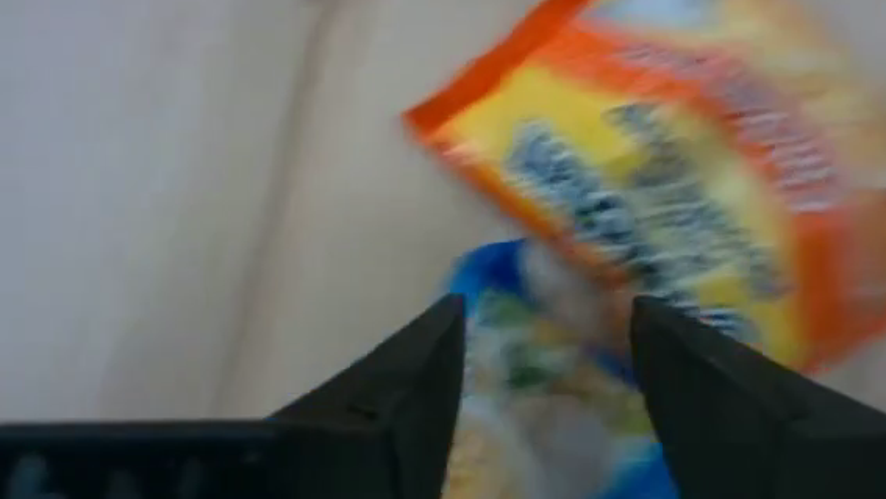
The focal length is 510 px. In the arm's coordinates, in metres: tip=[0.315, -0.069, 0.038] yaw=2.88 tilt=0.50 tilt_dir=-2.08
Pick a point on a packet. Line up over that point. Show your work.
Packet: at (664, 122)
Where the gripper would land: (535, 314)
Gap right in the picture ≈ 0.033 m
Gap up in the picture ≈ 0.048 m
Picture right, in the arm's axes = (cos(yaw), sin(yaw)) = (cos(2.88), sin(2.88)) = (-0.966, 0.259)
Picture up, in the arm's axes = (-sin(yaw), cos(yaw)) = (-0.259, -0.966)
Move = gap right × picture right + gap up × picture up = 0.033 × (-0.966, 0.259) + 0.048 × (-0.259, -0.966) = (-0.044, -0.038) m
New position = tip + move = (0.315, -0.069) + (-0.044, -0.038) = (0.271, -0.107) m
Distance to move = √((-0.044)² + (-0.038)²) = 0.058 m
Lined up already (within 0.02 m)? 0.058 ≥ 0.02, so no
